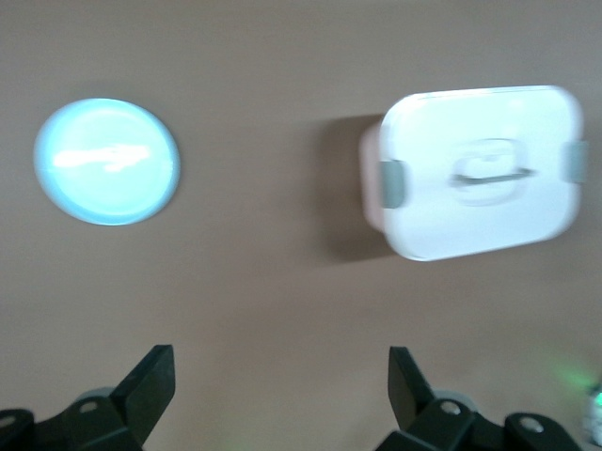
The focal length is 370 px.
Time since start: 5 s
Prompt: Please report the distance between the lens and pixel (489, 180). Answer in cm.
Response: 53.7 cm

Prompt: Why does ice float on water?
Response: Ice is less dense than liquid water.

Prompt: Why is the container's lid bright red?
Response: The container's lid isn't red; it is white.

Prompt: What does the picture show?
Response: A blurry view from above a robot's black gripper shows a round light-blue object and a white lidded container on a plain greyish-brown surface.

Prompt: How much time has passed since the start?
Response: 5 seconds

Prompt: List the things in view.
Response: Round light-blue object, white lidded container, black gripper fingers, green light

